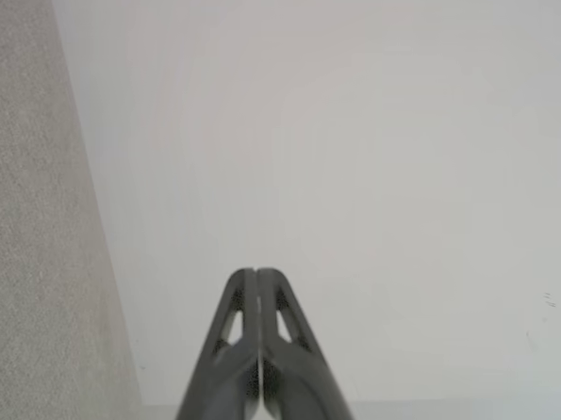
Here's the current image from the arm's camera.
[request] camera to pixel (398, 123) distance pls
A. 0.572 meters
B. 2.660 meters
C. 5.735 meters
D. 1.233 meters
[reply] A. 0.572 meters
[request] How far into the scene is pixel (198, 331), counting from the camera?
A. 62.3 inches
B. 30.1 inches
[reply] B. 30.1 inches
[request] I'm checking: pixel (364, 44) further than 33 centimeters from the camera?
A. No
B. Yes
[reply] B. Yes
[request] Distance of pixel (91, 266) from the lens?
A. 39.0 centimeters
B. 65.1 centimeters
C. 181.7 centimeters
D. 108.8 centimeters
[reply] A. 39.0 centimeters
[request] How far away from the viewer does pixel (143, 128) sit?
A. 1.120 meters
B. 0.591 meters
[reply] B. 0.591 meters
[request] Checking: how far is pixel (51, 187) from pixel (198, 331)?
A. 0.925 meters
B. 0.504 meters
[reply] B. 0.504 meters
